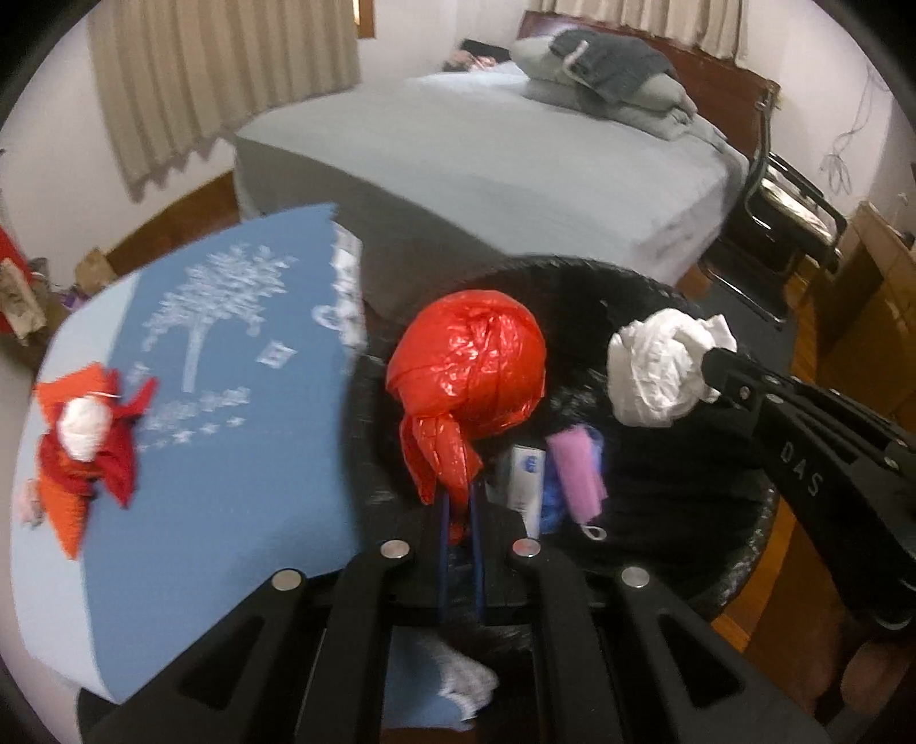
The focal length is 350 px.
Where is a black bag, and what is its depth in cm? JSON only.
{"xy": [739, 550], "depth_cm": 15.6}
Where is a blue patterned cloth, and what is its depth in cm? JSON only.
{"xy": [229, 458], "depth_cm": 21.9}
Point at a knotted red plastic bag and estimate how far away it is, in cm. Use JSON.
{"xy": [467, 367], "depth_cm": 11.2}
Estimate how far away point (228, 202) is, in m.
1.582
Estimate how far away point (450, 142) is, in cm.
65.4
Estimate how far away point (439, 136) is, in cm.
68.6
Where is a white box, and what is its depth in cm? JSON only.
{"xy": [524, 475], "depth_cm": 33.1}
